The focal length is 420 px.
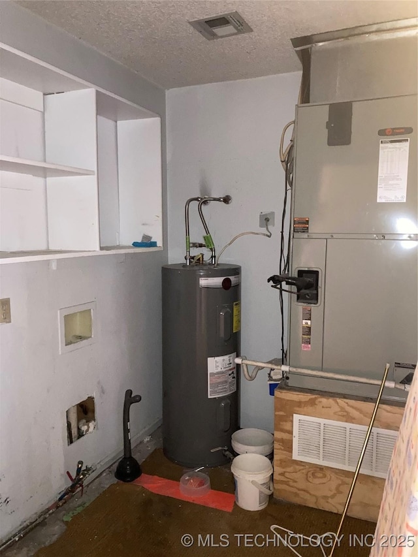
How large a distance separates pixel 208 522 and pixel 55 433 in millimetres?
844

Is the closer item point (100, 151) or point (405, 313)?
point (405, 313)

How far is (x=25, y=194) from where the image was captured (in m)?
1.88

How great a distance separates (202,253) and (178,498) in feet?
4.71

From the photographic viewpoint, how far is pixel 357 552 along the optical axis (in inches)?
70.2

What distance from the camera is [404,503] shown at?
782mm

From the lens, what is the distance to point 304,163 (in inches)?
76.2

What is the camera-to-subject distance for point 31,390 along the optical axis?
189 centimetres

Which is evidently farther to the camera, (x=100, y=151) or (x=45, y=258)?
(x=100, y=151)

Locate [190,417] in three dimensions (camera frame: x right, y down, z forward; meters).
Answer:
(-0.11, 0.80, 2.41)

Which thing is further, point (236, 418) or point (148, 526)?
point (236, 418)

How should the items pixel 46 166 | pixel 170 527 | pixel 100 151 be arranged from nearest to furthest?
pixel 46 166 < pixel 170 527 < pixel 100 151

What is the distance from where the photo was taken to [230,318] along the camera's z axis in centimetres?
242

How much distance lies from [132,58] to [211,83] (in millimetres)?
574

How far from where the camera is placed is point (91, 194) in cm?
182

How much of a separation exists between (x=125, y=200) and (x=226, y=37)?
1.01 metres

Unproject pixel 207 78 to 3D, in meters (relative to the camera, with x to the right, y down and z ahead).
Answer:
(-0.01, -1.23, 2.59)

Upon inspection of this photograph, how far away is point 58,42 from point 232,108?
3.61 ft

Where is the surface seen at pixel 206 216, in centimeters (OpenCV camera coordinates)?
(-2, -41, 277)

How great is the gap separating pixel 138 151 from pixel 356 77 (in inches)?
46.4

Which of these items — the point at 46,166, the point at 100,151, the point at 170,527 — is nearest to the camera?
the point at 46,166

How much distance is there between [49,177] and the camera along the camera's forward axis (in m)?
1.92

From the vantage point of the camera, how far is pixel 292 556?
177cm
